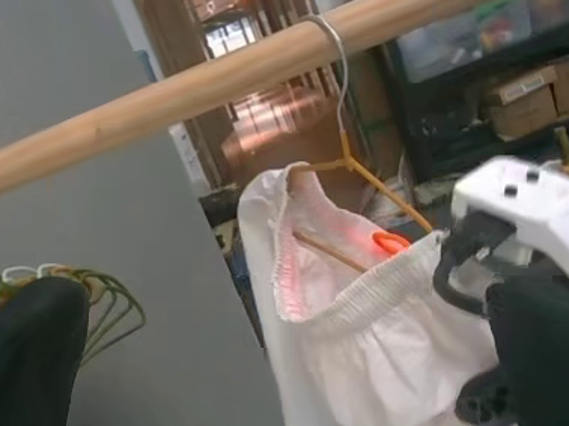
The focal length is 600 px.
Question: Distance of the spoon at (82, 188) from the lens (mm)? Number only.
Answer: Not in this picture.

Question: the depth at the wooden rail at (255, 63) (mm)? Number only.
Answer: 300

